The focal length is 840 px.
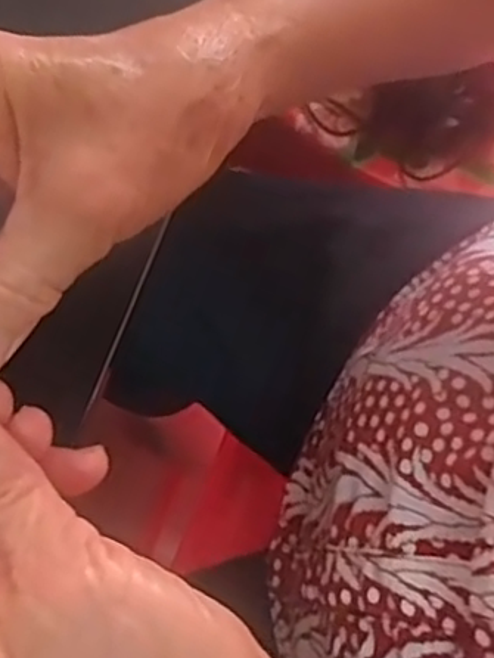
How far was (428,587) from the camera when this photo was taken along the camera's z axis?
31.2 centimetres

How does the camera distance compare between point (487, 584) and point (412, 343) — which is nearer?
point (487, 584)

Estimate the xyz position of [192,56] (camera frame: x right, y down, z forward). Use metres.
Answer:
(-0.014, -0.069, 0.206)

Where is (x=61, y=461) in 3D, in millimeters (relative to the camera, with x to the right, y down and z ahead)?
(-54, 37, 241)

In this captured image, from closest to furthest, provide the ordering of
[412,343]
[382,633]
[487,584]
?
[487,584]
[382,633]
[412,343]

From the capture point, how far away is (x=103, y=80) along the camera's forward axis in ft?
0.635

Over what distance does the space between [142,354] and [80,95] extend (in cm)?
33.7

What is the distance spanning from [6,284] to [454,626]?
19.6 centimetres

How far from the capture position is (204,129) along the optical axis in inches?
8.13

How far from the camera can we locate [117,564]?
7.60 inches

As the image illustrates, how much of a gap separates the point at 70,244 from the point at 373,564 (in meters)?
0.187

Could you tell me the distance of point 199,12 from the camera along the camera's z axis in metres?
0.220

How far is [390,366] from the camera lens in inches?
14.37

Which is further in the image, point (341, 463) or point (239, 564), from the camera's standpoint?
point (239, 564)

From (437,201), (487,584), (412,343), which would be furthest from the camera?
(437,201)

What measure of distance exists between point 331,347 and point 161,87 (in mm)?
310

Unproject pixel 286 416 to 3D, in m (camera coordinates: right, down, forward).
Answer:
(0.021, 0.050, 0.514)

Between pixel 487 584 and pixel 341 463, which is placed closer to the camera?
pixel 487 584

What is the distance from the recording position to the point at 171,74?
202 mm

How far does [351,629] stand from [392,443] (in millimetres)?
70

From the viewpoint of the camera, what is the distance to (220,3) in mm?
223

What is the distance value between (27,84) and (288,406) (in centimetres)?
35.0

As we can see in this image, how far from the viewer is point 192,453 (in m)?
0.818
